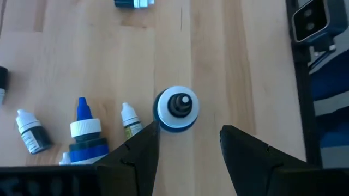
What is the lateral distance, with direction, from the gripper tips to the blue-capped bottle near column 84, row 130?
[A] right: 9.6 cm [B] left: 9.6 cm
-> [B] left: 9.6 cm
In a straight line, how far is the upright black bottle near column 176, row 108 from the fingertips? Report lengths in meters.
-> 0.017 m
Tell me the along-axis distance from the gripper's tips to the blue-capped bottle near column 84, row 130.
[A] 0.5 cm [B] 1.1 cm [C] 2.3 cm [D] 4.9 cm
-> [D] 4.9 cm
